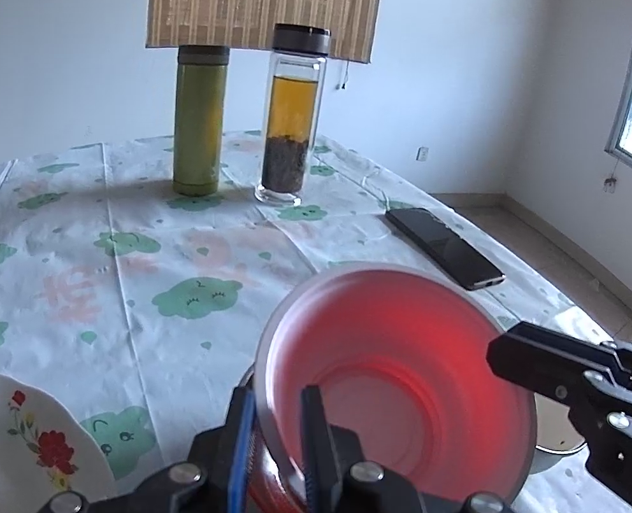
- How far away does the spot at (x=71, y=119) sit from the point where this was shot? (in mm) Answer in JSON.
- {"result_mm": 1380}
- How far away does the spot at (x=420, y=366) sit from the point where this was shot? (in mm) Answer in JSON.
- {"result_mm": 177}
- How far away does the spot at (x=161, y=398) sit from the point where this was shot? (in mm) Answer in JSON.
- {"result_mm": 212}
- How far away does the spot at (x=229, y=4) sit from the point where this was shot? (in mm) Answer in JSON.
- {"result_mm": 1497}
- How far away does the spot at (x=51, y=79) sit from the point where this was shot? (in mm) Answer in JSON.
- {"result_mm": 1240}
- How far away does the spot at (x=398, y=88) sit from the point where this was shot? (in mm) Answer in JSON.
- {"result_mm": 2159}
